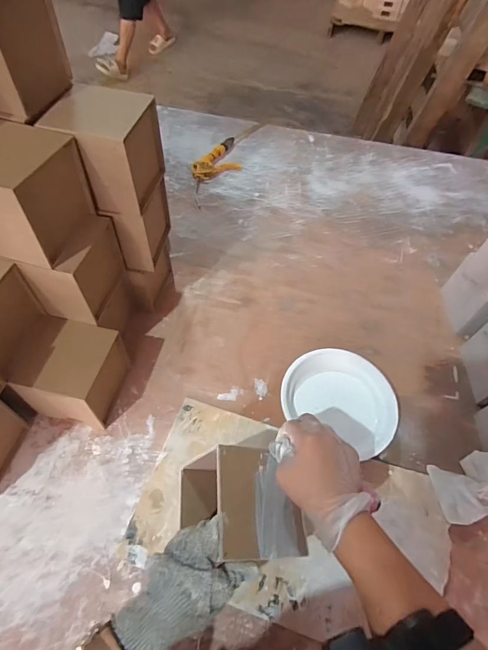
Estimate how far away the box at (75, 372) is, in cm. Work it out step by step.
Endpoints: (13, 359), (120, 386)
True span ≈ 16.4 cm
Span in pixels = √((120 - 13)² + (386 - 359)²) = 110 px
Focal length ≈ 360 px
Distance from the camera = focal length · true span / span in pixels = 360 · 16.4 / 110 = 53.7 cm
